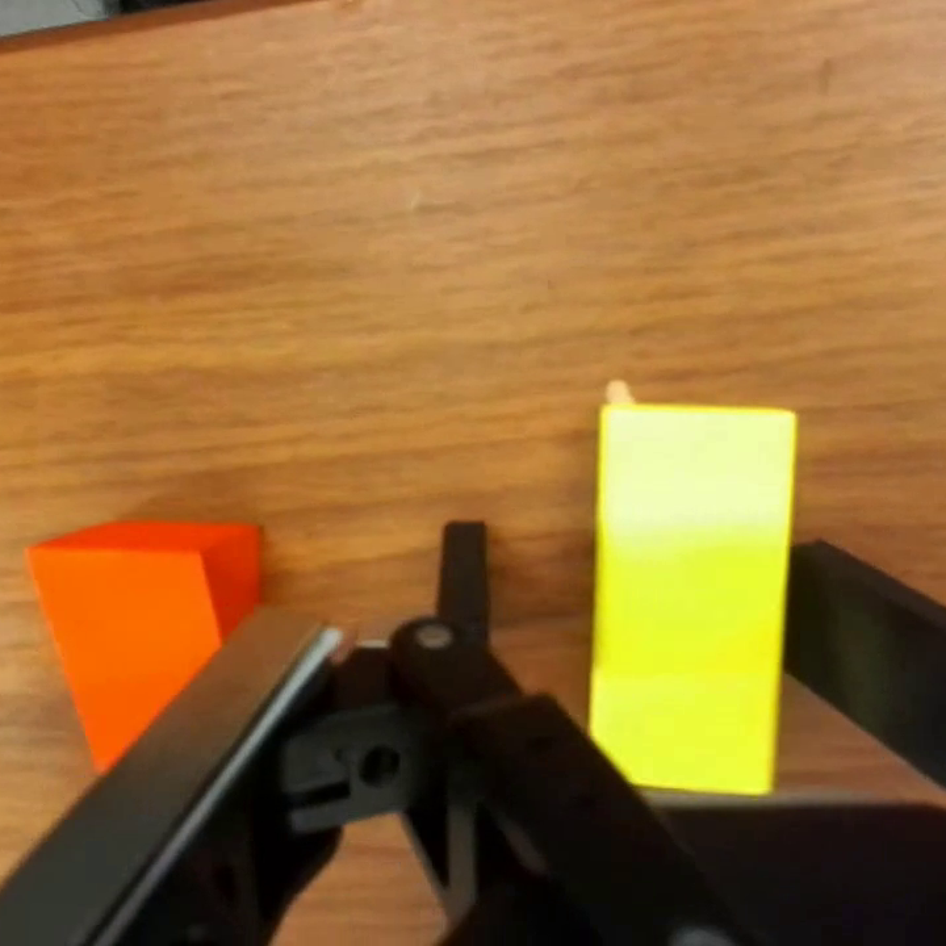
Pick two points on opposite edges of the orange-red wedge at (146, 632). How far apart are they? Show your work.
Real size ~ 3.5 cm
Opposite edges: (59, 661), (260, 596)
Size in the image = sqrt((260 - 59)**2 + (661 - 596)**2) = 211 px
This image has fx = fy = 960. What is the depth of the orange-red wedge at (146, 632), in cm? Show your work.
Distance from the camera = focal length * real size / size in the image = 960 * 3.5 / 211 = 15.9 cm
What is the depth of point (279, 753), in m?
0.105
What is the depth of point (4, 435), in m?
0.180
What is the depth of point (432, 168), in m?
0.162
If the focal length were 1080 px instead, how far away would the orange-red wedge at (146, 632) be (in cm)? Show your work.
Distance from the camera = focal length * real size / size in the image = 1080 * 3.5 / 211 = 17.9 cm
